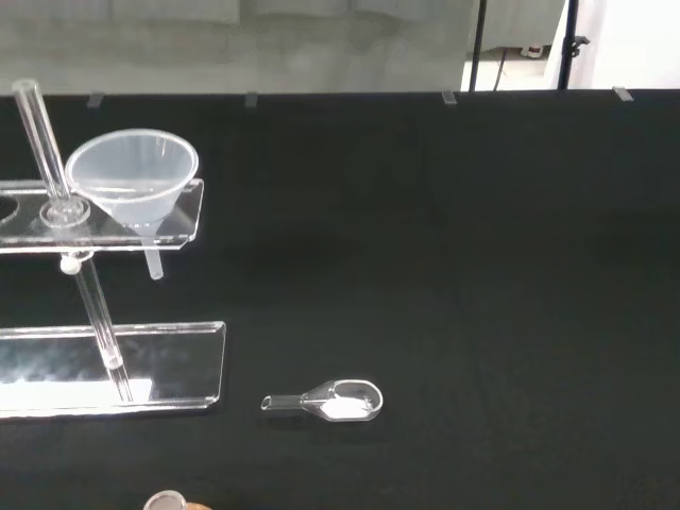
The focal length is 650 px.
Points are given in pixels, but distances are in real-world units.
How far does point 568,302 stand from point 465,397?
0.182 meters

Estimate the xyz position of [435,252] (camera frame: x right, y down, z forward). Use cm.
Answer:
(10.7, -0.4, 75.1)

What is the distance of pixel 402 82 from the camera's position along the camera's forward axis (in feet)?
4.500

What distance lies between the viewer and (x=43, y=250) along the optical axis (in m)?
0.467

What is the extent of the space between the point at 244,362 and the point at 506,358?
0.828ft

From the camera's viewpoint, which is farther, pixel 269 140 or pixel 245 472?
pixel 269 140

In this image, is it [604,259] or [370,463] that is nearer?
[370,463]

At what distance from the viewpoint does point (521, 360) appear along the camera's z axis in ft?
2.071

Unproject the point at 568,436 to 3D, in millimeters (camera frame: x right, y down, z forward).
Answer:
(197, 157, 570)

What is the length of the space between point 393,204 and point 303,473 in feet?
1.269

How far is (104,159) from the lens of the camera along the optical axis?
484 mm

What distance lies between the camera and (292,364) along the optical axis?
61.8 cm

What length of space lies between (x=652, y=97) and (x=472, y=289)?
22.99 inches

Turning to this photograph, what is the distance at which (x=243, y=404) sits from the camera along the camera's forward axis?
0.583m

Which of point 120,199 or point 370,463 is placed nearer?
point 120,199

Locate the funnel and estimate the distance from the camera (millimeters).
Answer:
(133, 175), 497 millimeters

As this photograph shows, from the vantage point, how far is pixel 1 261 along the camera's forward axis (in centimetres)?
71.9

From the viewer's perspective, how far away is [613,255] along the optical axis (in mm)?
755

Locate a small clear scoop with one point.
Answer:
(329, 403)
